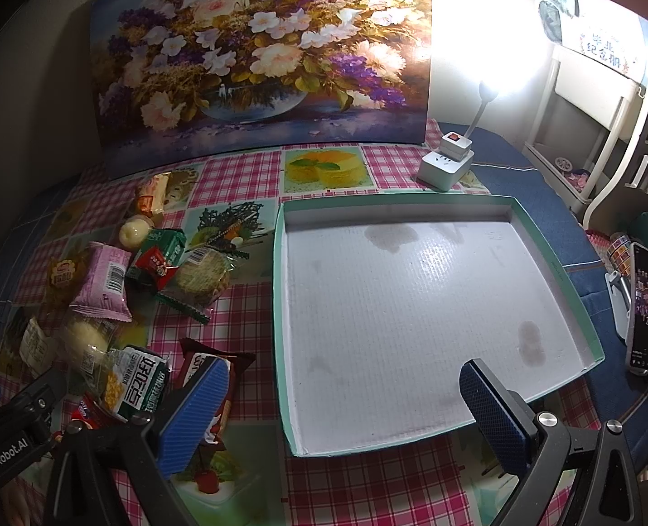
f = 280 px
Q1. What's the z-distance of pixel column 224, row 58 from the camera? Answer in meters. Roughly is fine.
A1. 0.32 m

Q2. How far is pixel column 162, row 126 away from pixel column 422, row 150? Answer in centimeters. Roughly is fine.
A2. 43 cm

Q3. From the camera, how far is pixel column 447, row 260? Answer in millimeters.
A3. 260 mm

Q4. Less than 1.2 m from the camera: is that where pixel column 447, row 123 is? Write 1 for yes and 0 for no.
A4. 1

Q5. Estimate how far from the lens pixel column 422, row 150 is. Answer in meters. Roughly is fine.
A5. 0.41 m

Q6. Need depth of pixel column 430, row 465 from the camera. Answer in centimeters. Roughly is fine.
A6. 15 cm

